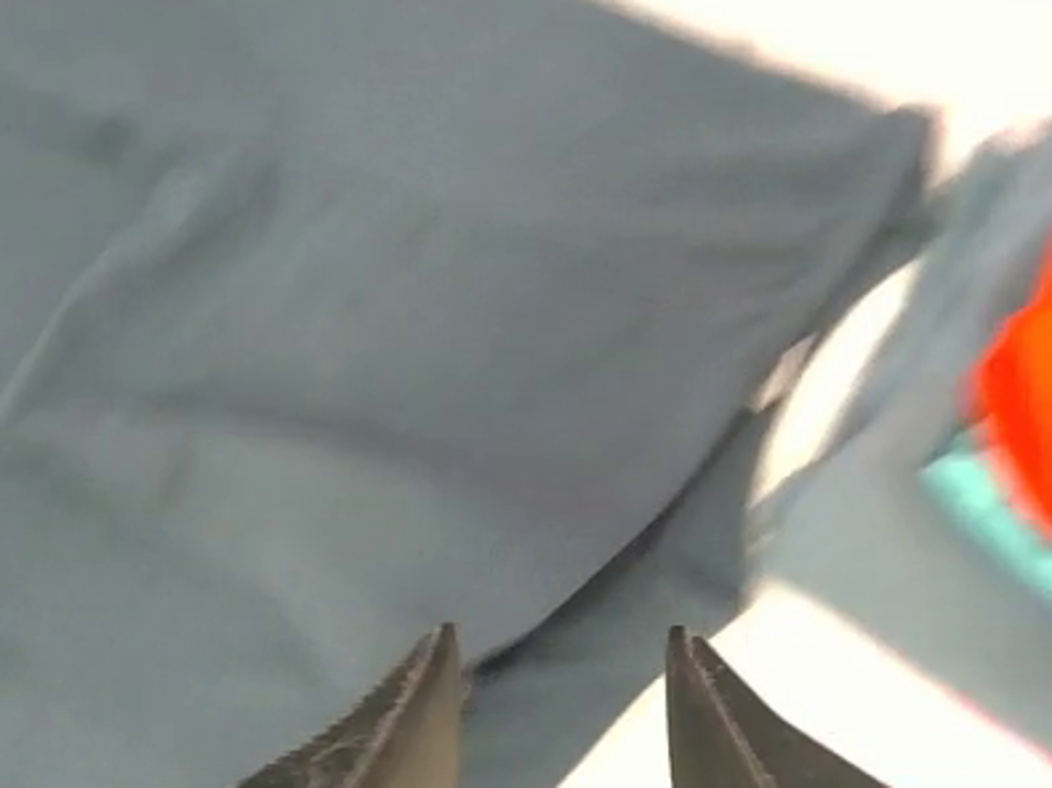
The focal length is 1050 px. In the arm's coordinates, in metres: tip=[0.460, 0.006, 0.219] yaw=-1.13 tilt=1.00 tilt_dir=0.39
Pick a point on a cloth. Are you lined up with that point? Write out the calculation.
Cloth: at (214, 331)
Where the gripper would land, going straight down: (509, 665)
Error right in the picture ≈ -0.102 m
Error up in the picture ≈ 0.114 m
Picture right, in the arm's axes = (cos(yaw), sin(yaw)) = (cos(-1.13), sin(-1.13)) = (0.427, -0.904)
Picture up, in the arm's axes = (-sin(yaw), cos(yaw)) = (0.904, 0.427)
Move = error right * picture right + error up * picture up = -0.102 * (0.427, -0.904) + 0.114 * (0.904, 0.427) = (0.060, 0.141) m
New position = tip + move = (0.460, 0.006) + (0.060, 0.141) = (0.520, 0.147) m
Distance to move = sqrt(0.060^2 + 0.141^2) = 0.153 m
Lined up (within 0.02 m)? 0.153 >= 0.02, so no
